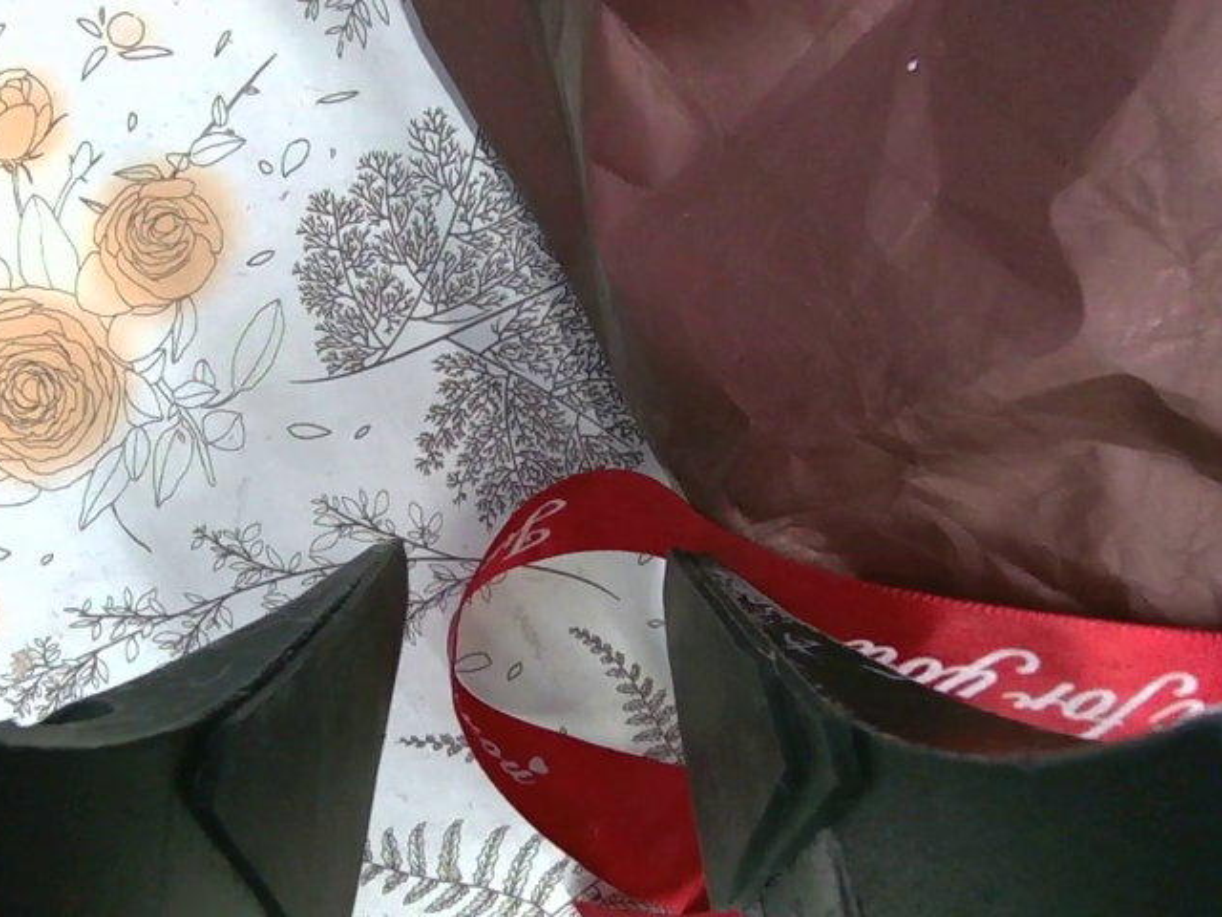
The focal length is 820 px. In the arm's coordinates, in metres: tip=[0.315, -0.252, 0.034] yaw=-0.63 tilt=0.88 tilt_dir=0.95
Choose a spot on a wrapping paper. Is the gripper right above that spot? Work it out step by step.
Wrapping paper: at (946, 228)
Going straight down, the gripper lands at: (532, 558)
Offset right in the picture ≈ 0.054 m
Offset up in the picture ≈ 0.049 m
Picture right, in the arm's axes = (cos(yaw), sin(yaw)) = (cos(-0.63), sin(-0.63)) = (0.808, -0.589)
Picture up, in the arm's axes = (-sin(yaw), cos(yaw)) = (0.589, 0.808)
Move = offset right × picture right + offset up × picture up = 0.054 × (0.808, -0.589) + 0.049 × (0.589, 0.808) = (0.072, 0.008) m
Target = tip + move = (0.315, -0.252) + (0.072, 0.008) = (0.387, -0.244) m
Distance to move = √(0.072² + 0.008²) = 0.072 m
Lined up (within 0.02 m)? 0.072 ≥ 0.02, so no
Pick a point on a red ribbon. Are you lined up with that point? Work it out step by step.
Red ribbon: at (1096, 679)
Going straight down, the gripper lands at: (532, 558)
Offset right in the picture ≈ 0.083 m
Offset up in the picture ≈ -0.012 m
Picture right, in the arm's axes = (cos(yaw), sin(yaw)) = (cos(-0.63), sin(-0.63)) = (0.808, -0.589)
Picture up, in the arm's axes = (-sin(yaw), cos(yaw)) = (0.589, 0.808)
Move = offset right × picture right + offset up × picture up = 0.083 × (0.808, -0.589) + (-0.012) × (0.589, 0.808) = (0.060, -0.059) m
Target = tip + move = (0.315, -0.252) + (0.060, -0.059) = (0.375, -0.311) m
Distance to move = √(0.060² + (-0.059)²) = 0.084 m
Lined up (within 0.02 m)? 0.084 ≥ 0.02, so no
